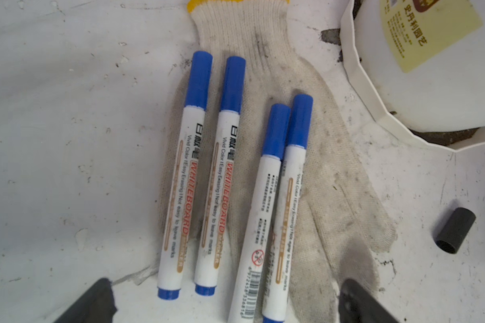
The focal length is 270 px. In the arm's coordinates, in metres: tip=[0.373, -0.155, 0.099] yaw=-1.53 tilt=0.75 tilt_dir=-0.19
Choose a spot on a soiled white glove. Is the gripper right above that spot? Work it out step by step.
Soiled white glove: at (343, 221)
Spot straight below the gripper: (202, 267)
Offset right in the picture ~ 0.100 m
Offset up in the picture ~ 0.024 m
Picture right, in the arm's axes = (cos(yaw), sin(yaw)) = (cos(-1.53), sin(-1.53)) = (0.041, -0.999)
Picture up, in the arm's axes = (-sin(yaw), cos(yaw)) = (0.999, 0.041)
Move = offset right * picture right + offset up * picture up = 0.100 * (0.041, -0.999) + 0.024 * (0.999, 0.041) = (0.028, -0.099) m
Goal = tip + move = (0.373, -0.155) + (0.028, -0.099) = (0.401, -0.254) m
Length of the move = sqrt(0.028**2 + (-0.099)**2) = 0.103 m
Lined up (within 0.02 m)? 0.103 >= 0.02, so no
